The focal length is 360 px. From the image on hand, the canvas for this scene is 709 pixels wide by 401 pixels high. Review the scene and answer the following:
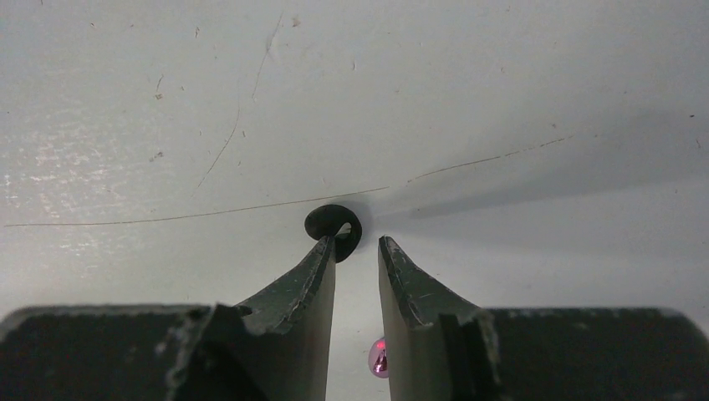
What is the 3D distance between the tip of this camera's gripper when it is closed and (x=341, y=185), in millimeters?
26

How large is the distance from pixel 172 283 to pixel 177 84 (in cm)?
10.0

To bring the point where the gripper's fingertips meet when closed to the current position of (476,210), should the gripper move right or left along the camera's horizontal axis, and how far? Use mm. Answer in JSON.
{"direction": "right", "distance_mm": 52}

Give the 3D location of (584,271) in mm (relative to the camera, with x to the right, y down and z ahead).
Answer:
(105, 32, 165)

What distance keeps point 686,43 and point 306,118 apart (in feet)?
0.459

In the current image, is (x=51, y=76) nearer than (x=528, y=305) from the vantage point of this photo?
Yes

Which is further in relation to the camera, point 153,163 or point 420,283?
point 153,163

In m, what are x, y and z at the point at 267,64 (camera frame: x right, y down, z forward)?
(-0.035, -0.053, 0.138)

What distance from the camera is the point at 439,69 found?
0.135 metres

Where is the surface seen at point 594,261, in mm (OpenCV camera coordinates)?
(108, 27, 162)

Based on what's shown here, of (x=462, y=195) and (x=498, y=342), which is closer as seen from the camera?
(x=498, y=342)

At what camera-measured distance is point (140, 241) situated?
0.175 m

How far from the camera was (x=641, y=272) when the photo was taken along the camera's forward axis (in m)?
0.163

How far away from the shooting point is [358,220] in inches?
6.27

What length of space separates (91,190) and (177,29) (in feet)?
0.286

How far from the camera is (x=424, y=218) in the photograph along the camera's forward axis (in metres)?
0.159

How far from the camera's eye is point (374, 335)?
187mm

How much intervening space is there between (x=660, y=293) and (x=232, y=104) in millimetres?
211

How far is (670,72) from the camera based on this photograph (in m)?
0.130

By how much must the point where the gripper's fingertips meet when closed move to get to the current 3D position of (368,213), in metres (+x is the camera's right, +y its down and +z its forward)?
(0.005, -0.012, 0.011)

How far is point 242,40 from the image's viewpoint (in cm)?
13.5

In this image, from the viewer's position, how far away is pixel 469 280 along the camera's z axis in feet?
0.559

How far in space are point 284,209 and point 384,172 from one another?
4.8 centimetres

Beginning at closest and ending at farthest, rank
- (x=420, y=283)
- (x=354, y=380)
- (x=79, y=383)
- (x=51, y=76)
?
(x=79, y=383) → (x=420, y=283) → (x=51, y=76) → (x=354, y=380)

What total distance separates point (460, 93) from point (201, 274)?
147 millimetres

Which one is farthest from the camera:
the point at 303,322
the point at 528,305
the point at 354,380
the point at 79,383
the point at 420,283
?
the point at 354,380

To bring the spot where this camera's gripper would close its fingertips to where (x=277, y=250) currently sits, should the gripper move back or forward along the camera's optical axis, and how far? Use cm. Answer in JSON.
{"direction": "forward", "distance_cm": 2.1}
